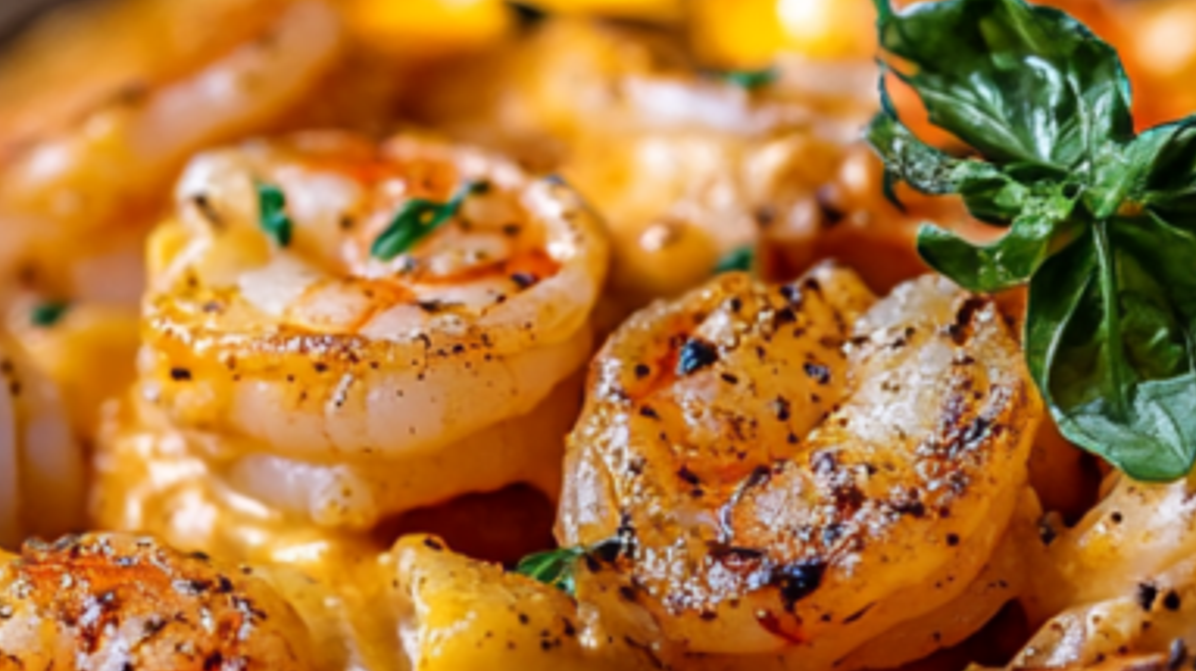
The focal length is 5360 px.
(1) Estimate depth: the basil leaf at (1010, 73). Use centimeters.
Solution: Roughly 44.6 centimeters
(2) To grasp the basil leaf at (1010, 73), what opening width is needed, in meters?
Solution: Roughly 0.013 meters
